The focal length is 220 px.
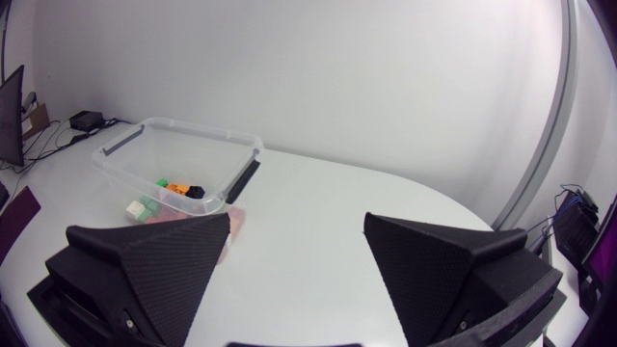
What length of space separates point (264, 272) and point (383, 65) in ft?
1.852

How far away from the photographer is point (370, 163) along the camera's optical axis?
0.680 metres

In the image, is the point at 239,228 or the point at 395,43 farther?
the point at 395,43

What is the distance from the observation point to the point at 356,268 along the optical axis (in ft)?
1.186

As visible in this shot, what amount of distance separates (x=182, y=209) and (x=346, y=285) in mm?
288

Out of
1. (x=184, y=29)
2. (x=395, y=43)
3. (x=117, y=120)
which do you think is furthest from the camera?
(x=117, y=120)

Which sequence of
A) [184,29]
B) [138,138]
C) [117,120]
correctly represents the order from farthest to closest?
1. [117,120]
2. [184,29]
3. [138,138]

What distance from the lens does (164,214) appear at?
0.896 ft

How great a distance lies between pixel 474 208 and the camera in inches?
27.32

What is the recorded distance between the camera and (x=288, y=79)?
0.588 m

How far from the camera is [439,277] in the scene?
1.86 inches

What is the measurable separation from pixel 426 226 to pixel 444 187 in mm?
783

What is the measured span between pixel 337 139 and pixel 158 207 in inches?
20.56

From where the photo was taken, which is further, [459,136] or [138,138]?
[459,136]

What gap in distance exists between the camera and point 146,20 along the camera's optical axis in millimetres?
520

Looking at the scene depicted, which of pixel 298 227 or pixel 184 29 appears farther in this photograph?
pixel 184 29

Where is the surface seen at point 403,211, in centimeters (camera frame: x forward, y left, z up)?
(51.2, -26.7, -12.7)

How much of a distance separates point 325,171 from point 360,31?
405 millimetres

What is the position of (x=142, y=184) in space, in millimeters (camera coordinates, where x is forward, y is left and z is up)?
(226, 201, -28)

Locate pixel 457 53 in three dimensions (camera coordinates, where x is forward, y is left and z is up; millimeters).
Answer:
(450, -452, 312)

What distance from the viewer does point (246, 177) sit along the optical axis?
300 mm

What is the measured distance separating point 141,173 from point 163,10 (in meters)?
0.565

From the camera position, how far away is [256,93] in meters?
0.623
